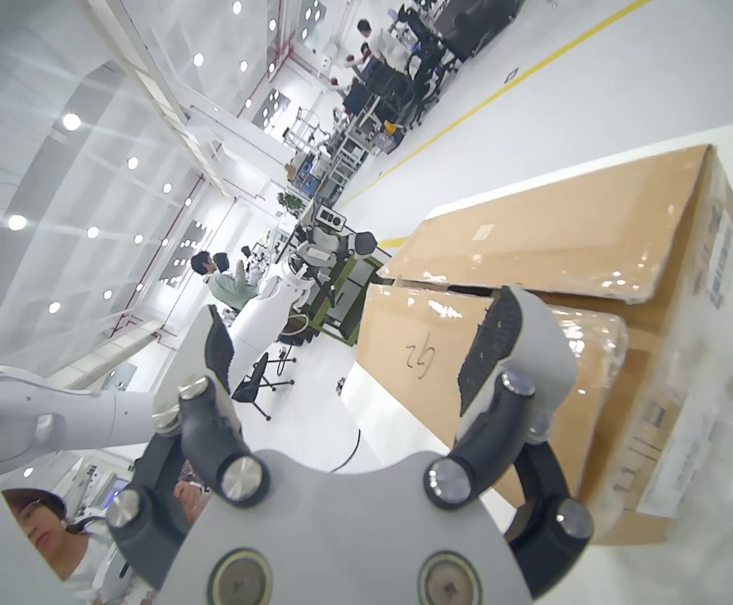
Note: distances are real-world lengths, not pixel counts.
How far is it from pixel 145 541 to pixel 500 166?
2148mm

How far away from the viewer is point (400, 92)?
376.5 centimetres

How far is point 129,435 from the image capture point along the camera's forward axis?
43.9 cm

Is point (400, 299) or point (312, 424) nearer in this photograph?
point (400, 299)

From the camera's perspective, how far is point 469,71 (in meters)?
3.196

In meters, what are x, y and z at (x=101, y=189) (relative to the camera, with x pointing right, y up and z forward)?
(-3.895, 1.597, 4.012)

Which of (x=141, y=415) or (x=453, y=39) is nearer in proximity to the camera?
(x=141, y=415)

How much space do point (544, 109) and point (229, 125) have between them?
5320mm

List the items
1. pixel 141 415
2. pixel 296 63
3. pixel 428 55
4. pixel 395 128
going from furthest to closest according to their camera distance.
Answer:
pixel 296 63 > pixel 395 128 > pixel 428 55 > pixel 141 415

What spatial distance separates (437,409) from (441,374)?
30mm

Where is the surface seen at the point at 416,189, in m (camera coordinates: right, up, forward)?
(0.640, 1.078, 2.811)

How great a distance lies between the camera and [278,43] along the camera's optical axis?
17.668 ft

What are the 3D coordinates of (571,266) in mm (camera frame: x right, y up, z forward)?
(139, 17, 167)

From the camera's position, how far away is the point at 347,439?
66.48 inches

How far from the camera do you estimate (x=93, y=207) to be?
4.033 m

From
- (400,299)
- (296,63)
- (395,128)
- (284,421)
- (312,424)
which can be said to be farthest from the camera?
(296,63)

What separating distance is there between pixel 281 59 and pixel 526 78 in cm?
571.3

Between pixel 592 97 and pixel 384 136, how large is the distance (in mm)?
3460

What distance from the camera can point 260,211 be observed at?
603.9 cm

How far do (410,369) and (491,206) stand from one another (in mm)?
191

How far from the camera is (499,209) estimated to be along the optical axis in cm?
26.7

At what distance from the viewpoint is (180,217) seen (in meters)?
5.938
